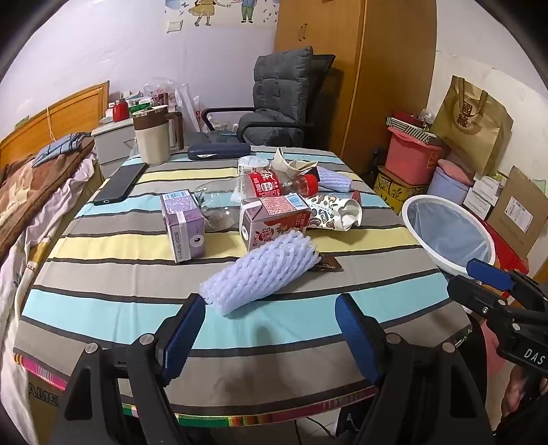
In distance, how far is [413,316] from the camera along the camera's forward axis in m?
0.183

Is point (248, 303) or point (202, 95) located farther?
point (202, 95)

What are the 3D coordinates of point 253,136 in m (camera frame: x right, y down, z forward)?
(-0.064, -0.371, 0.693)

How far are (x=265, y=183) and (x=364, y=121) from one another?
722mm

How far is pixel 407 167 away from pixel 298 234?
2.675 feet

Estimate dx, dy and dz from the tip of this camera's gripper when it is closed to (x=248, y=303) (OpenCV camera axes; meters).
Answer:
(-0.021, 0.024, 0.057)

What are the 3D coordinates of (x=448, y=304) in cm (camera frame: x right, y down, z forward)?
(23.1, 8.4, 19.4)

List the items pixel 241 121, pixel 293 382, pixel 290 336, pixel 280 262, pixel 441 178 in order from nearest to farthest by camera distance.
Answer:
pixel 293 382
pixel 290 336
pixel 280 262
pixel 441 178
pixel 241 121

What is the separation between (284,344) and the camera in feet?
0.524

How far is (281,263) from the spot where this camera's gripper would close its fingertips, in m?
0.058

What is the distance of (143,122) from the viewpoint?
34.2 centimetres

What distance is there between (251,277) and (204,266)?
2.72 inches

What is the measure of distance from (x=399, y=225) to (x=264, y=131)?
53.7 centimetres

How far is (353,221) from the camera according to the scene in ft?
0.783

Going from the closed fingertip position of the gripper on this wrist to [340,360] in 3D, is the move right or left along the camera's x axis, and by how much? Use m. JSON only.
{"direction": "right", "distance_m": 0.058}

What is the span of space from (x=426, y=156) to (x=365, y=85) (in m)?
0.382

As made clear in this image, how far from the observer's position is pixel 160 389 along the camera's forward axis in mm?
50

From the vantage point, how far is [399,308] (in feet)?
0.631

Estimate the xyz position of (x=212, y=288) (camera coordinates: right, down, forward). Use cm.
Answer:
(-4.9, 4.0, 16.8)

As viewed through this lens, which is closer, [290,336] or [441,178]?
[290,336]

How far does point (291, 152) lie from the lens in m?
0.530

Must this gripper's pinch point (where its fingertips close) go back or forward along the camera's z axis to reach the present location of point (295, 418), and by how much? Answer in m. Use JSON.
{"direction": "back", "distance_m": 0.020}

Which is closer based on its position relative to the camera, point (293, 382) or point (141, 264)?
point (293, 382)

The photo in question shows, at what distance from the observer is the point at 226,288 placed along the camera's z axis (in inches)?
6.59

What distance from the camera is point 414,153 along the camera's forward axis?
26.19 inches

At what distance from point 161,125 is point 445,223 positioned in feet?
2.344

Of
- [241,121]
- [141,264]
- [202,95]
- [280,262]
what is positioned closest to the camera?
[280,262]
